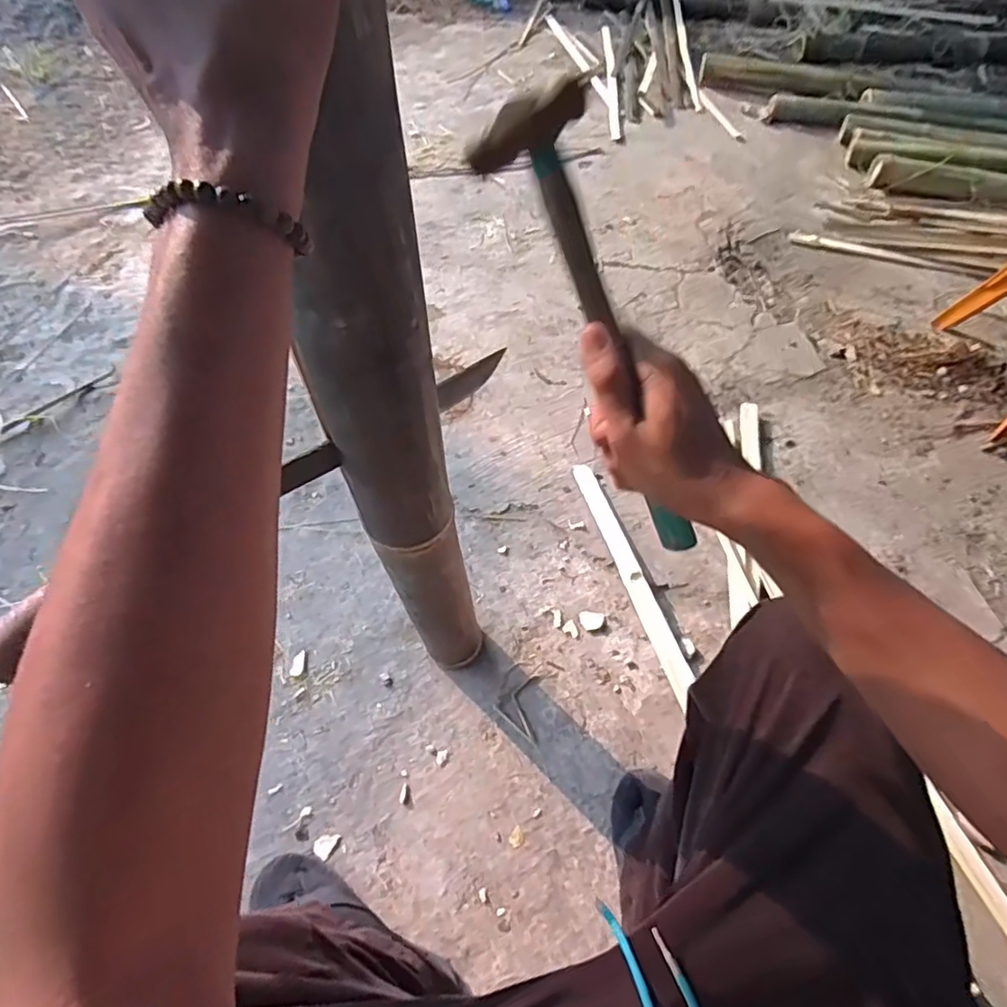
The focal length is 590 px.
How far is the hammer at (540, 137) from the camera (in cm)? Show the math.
Edges: (566, 72), (678, 552)
Actual size across the view ≈ 29.1 cm
Apparent size = √((678 - 566)² + (552 - 72)²) = 493 px
Depth = focal length × actual size / apparent size = 590 × 29.1 / 493 = 34.8 cm
